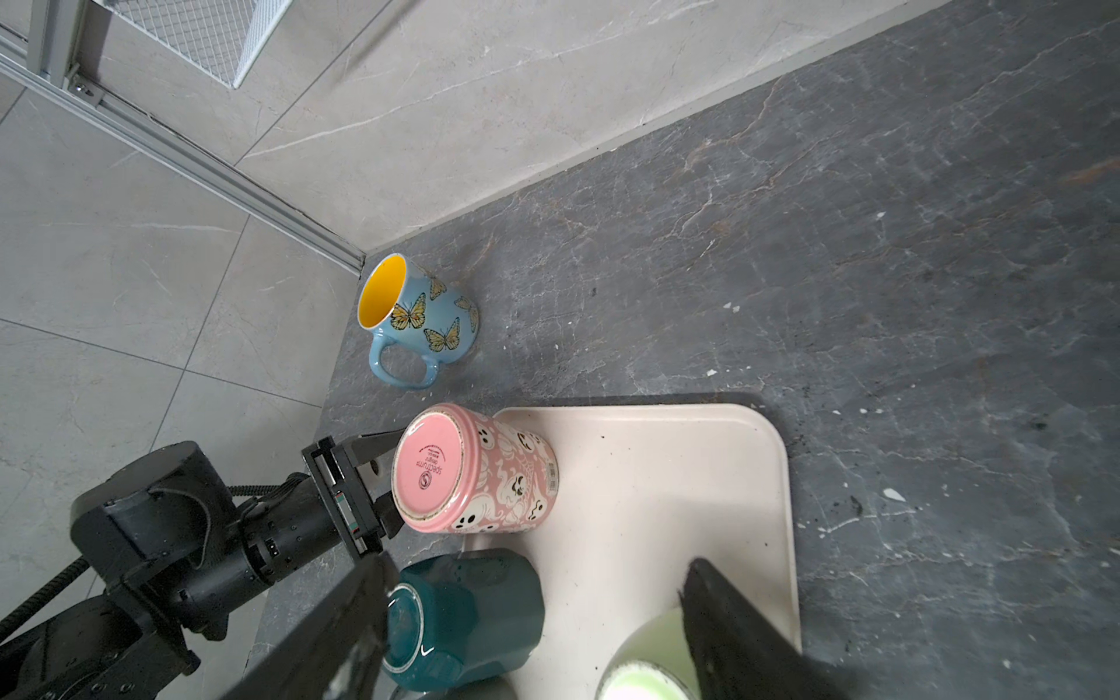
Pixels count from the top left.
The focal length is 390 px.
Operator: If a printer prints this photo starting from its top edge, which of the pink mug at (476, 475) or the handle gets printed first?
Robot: The handle
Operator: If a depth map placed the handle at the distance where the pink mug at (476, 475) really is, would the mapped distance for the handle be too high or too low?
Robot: Too low
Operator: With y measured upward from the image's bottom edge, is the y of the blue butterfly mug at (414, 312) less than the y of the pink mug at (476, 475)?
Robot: No
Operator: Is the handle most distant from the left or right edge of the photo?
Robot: Right
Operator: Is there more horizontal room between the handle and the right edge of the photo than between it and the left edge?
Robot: Yes
